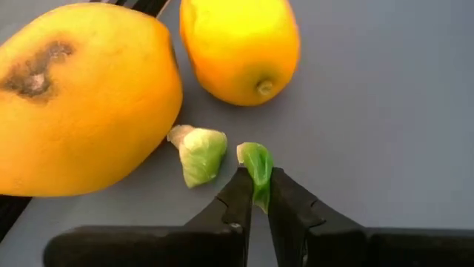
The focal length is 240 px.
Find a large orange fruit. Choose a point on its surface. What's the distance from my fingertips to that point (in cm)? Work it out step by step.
Where the fingertips would meet: pixel (261, 178), depth ≈ 11.0 cm
Large orange fruit: pixel (241, 35), depth ≈ 9.6 cm
Ahead = object depth - fingertip depth = 9.6 - 11.0 = -1.4 cm
Right of the fingertips ≈ -0.9 cm
Down from the fingertips ≈ -5.9 cm
Total distance = √(ahead² + right² + down²) = √((-1.4)² + (-0.9)² + (-5.9)²) = 6.1 cm
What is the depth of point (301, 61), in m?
0.147
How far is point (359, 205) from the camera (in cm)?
11.4
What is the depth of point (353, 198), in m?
0.115
